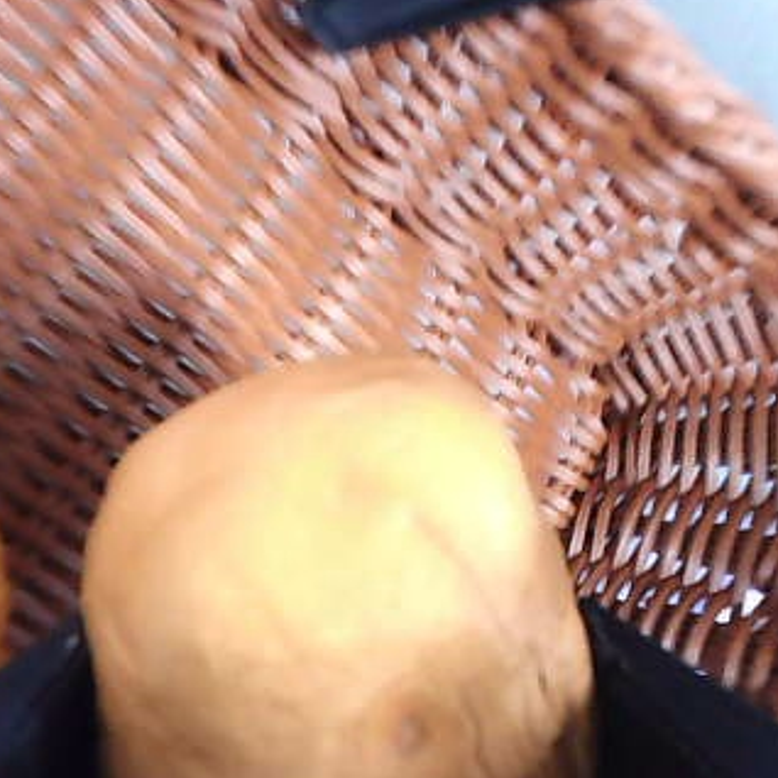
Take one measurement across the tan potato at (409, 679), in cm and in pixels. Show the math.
Actual size ≈ 5.9 cm
Endpoints: (98, 687), (590, 675)
Size in pixels = √((590 − 98)² + (687 − 675)²) = 492 px
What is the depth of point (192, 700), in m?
0.124
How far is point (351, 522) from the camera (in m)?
0.122
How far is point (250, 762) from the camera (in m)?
0.123
